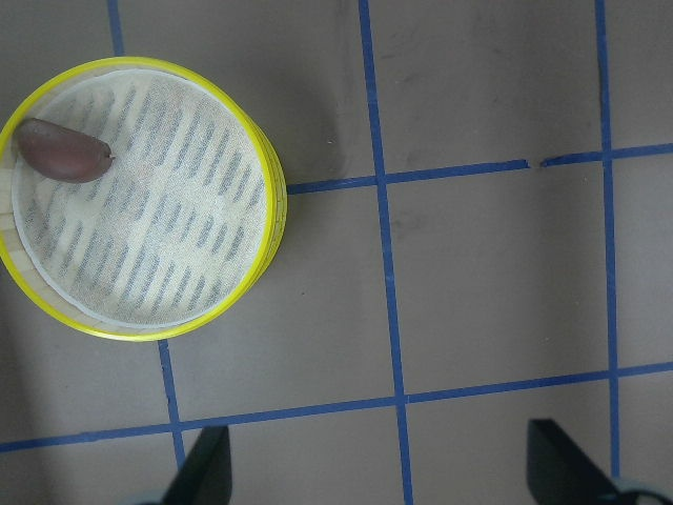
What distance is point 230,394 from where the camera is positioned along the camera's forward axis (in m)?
0.522

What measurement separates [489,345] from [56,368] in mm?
462

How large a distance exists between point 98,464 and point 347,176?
0.412 metres

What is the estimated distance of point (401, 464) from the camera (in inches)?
21.26

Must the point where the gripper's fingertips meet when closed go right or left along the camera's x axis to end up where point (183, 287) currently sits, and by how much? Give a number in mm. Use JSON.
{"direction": "left", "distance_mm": 147}

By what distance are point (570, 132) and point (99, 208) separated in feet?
1.498

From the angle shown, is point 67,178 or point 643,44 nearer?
point 67,178

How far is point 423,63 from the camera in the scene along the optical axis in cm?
48.5

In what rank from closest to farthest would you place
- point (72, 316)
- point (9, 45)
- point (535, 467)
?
1. point (535, 467)
2. point (72, 316)
3. point (9, 45)

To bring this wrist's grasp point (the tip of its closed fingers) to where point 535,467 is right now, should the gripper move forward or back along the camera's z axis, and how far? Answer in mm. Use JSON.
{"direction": "back", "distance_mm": 20}

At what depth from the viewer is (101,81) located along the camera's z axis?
381 mm

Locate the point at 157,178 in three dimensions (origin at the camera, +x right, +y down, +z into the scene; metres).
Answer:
(-0.154, -0.059, 0.404)

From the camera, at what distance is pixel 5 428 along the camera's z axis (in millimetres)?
517

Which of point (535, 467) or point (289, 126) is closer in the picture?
point (535, 467)

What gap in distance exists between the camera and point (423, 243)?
1.669ft

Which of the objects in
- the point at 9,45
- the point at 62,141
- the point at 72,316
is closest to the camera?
the point at 62,141

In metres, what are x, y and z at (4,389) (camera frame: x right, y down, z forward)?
(-0.359, 0.149, 0.512)

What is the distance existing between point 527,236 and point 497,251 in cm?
3.5

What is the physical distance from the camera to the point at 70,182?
382 mm

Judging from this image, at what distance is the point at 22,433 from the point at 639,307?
682mm

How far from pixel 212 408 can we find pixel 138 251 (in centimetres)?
20.6

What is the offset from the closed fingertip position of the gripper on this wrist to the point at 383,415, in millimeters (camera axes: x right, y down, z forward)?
(34, 121, 372)

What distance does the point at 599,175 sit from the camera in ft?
1.663

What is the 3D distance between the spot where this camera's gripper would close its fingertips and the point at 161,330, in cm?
28.1

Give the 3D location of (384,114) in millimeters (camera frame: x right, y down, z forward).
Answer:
(42, -136, 490)

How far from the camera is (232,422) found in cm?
52.6

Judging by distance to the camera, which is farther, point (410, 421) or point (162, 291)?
point (410, 421)
